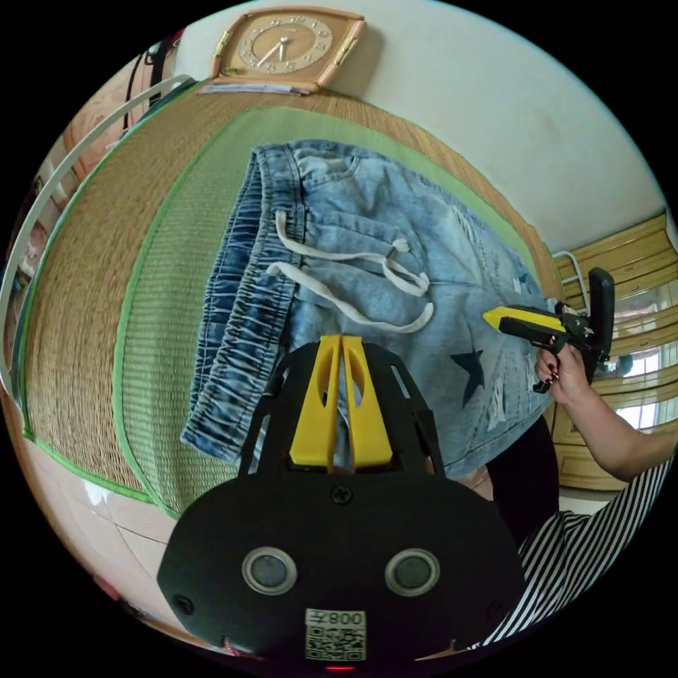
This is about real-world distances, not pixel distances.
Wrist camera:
As the crow flies, the spot at column 452, row 282 to the spot at column 294, row 454 is 35.0 cm.
Seen from the camera, the spot at column 509, row 288 lies at a depth of 44.7 cm.
In this image, the depth of the spot at column 294, row 454 is roughly 6.2 cm.
Judging by eye, the spot at column 287, row 446 is 6.4 cm from the camera.
From the lens, the spot at column 452, row 282 is about 30.2 cm away.
Along the camera's viewing axis, the spot at column 180, row 306 is 17.1 cm out.
The spot at column 431, row 384 has a depth from the camera of 25.5 cm.
Along the camera's viewing axis, the spot at column 332, row 253 is 22.7 cm out.
